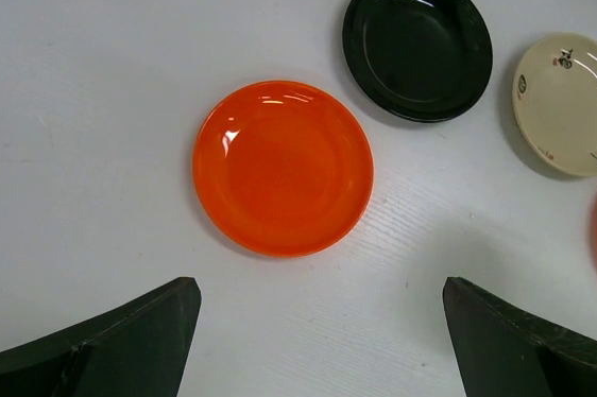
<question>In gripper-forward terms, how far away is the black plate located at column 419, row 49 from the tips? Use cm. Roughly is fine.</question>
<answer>About 31 cm.</answer>
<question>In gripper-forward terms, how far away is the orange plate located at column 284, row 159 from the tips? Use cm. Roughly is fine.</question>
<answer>About 20 cm.</answer>
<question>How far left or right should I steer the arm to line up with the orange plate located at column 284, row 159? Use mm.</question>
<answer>Left by 37 mm.</answer>
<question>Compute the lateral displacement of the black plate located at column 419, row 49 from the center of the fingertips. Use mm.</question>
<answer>Right by 87 mm.</answer>
